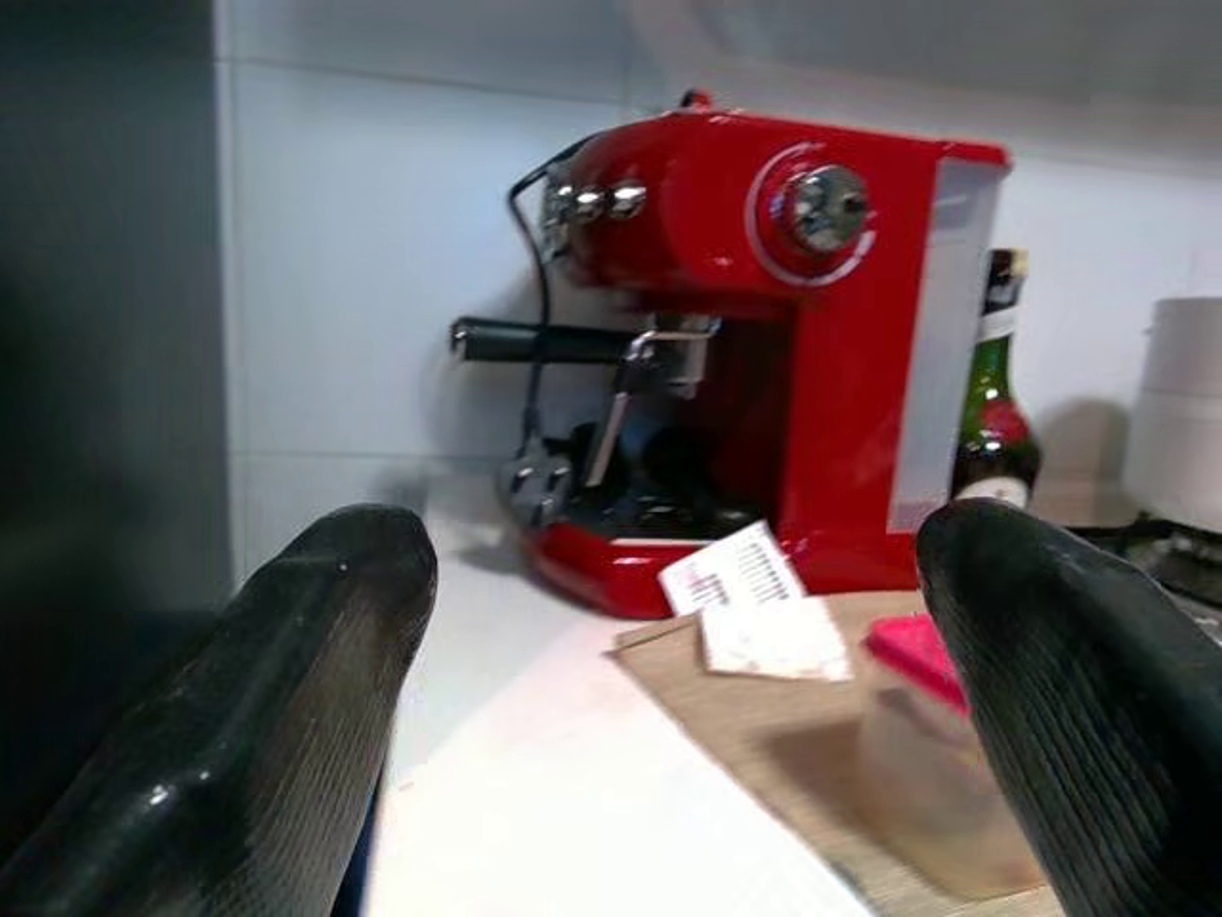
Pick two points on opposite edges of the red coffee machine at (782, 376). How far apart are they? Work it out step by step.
Actual span ≈ 30.8 cm
Edges: (456, 322), (959, 406)
Apparent span = √((959 − 456)² + (406 − 322)²) = 510 px
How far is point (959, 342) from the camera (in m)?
0.452
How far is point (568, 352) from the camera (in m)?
0.491
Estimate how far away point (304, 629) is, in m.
0.066
